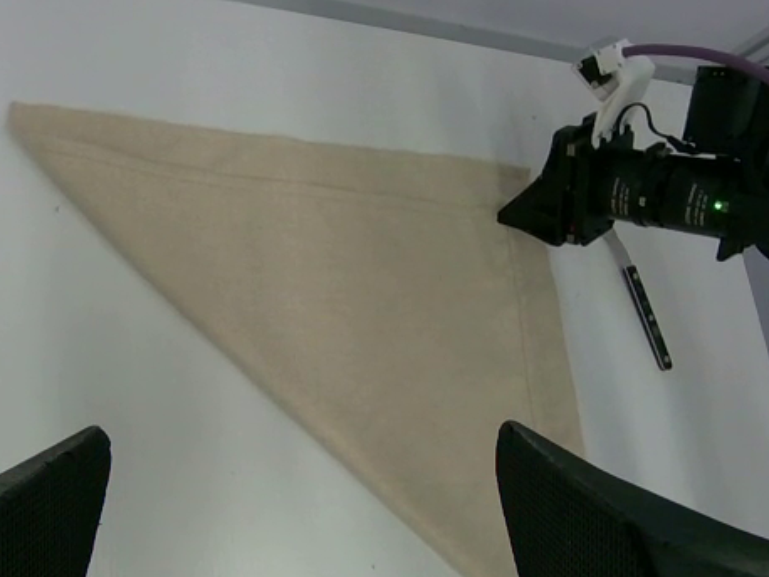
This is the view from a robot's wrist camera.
### For the next grasp on the tan cloth napkin at (351,274), shift left or shift right? Reply in plain English.
My answer: right.

### What forward advance puts the fingertips level with the tan cloth napkin at (351,274)? Reply in plain English.
It's 32.5 cm.

